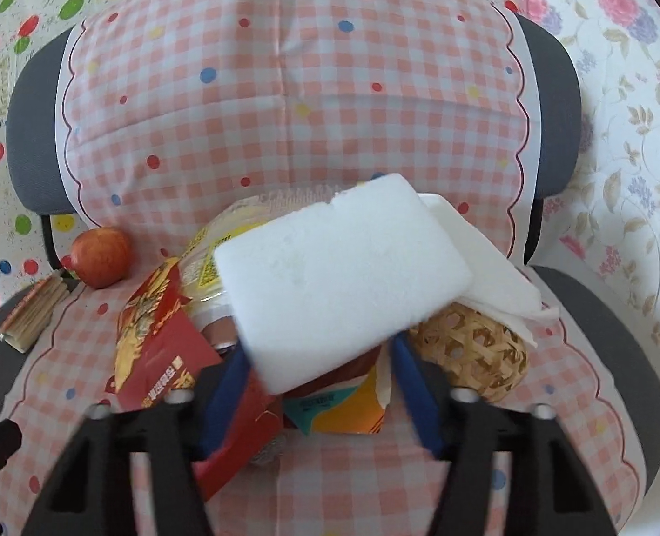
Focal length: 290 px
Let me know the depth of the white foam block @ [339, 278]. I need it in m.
0.110 m
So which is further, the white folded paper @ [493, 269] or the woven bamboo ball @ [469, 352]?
the white folded paper
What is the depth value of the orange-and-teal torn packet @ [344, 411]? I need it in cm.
14.7 cm
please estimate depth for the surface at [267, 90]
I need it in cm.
20.9 cm
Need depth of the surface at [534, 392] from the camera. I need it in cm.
16.9 cm
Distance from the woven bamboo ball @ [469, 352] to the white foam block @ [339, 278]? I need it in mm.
80 mm
